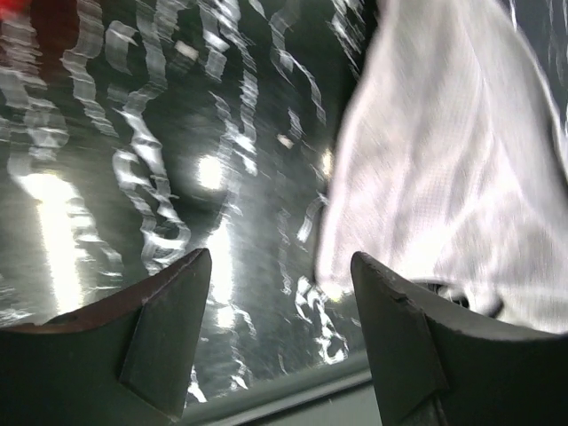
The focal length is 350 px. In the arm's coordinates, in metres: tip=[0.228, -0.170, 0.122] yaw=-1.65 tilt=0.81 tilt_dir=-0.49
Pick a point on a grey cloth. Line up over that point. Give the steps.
Grey cloth: pixel (448, 188)
Spot straight below the gripper: (221, 222)
Error right in the image ≈ 0.213 m
Error up in the image ≈ 0.025 m
Image right, in the arm's axes = (cos(yaw), sin(yaw)) = (cos(-1.65), sin(-1.65)) = (-0.079, -0.997)
Image up, in the arm's axes = (-sin(yaw), cos(yaw)) = (0.997, -0.079)
Move = error right * image right + error up * image up = 0.213 * (-0.079, -0.997) + 0.025 * (0.997, -0.079) = (0.008, -0.214) m
New position = tip + move = (0.228, -0.170) + (0.008, -0.214) = (0.236, -0.384) m
Distance to move = sqrt(0.008^2 + (-0.214)^2) = 0.214 m
Lined up already (within 0.02 m)? 0.214 >= 0.02, so no
